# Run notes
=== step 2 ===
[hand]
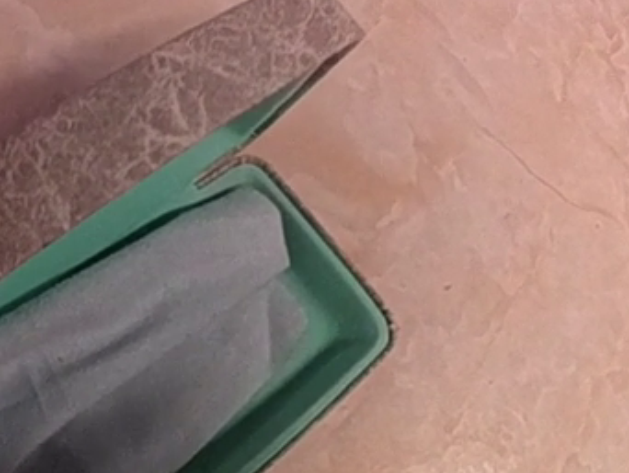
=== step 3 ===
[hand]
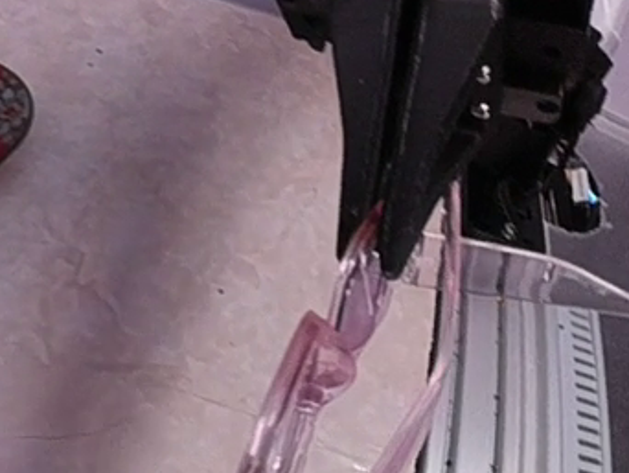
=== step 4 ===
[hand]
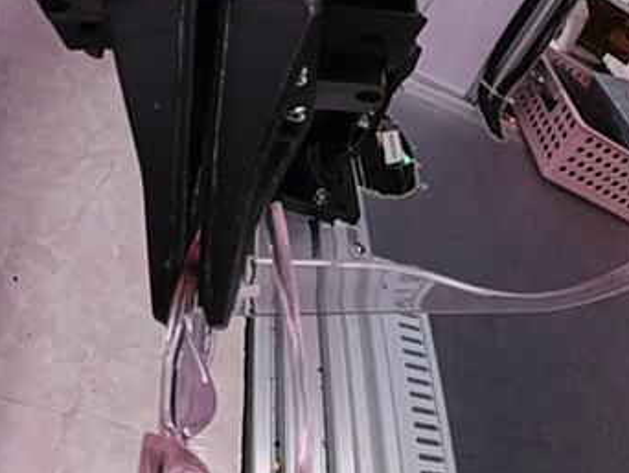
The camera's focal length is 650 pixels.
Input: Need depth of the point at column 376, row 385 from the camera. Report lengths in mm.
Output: Looking through the camera, the point at column 376, row 385 is about 382 millimetres away.
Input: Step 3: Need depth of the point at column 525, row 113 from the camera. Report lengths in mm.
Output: The point at column 525, row 113 sits 212 millimetres from the camera.
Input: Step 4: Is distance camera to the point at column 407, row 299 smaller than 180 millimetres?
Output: Nope
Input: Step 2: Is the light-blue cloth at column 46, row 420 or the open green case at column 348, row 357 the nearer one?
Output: In the comparison between the light-blue cloth at column 46, row 420 and the open green case at column 348, row 357, the closer to the camera is the light-blue cloth.
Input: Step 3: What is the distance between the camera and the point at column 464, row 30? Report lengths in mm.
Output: The picture puts the point at column 464, row 30 at a depth of 164 millimetres.
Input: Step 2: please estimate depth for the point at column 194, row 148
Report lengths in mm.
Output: Relative to the camera, the point at column 194, row 148 sits at a depth of 99 millimetres.
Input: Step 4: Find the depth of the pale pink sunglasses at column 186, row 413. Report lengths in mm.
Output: The pale pink sunglasses at column 186, row 413 lie at roughly 133 millimetres from the camera.
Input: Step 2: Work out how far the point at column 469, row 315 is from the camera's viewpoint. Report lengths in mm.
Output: Seen from the camera, the point at column 469, row 315 lies at a depth of 205 millimetres.
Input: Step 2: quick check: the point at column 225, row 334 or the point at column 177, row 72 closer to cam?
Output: Comparing the point at column 225, row 334 with the point at column 177, row 72, the nearer to the camera is the point at column 177, row 72.
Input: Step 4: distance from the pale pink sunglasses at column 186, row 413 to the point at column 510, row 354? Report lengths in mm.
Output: The segment joining the pale pink sunglasses at column 186, row 413 and the point at column 510, row 354 has a length of 376 millimetres.
